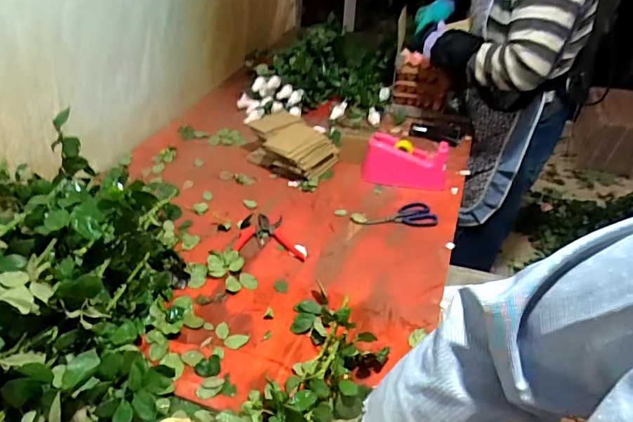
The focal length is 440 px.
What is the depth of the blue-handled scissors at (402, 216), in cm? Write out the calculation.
Edges: (350, 217), (437, 217)
Real size across the view ≈ 20.2 cm
Size in pixels = 437 − 350 = 87 px
Distance from the camera = focal length × real size ÷ size in pixels = 440 × 20.2 ÷ 87 = 102.2 cm
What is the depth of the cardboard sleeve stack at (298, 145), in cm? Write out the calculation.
Edges: (248, 124), (336, 161)
Real size across the view ≈ 25.8 cm
Size in pixels = √((336 − 248)² + (161 − 124)²) = 95 px
Distance from the camera = focal length × real size ÷ size in pixels = 440 × 25.8 ÷ 95 = 119.5 cm
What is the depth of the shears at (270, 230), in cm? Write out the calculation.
Edges: (234, 244), (307, 256)
Real size across the view ≈ 16.1 cm
Size in pixels = √((307 − 234)² + (256 − 244)²) = 74 px
Distance from the camera = focal length × real size ÷ size in pixels = 440 × 16.1 ÷ 74 = 95.7 cm
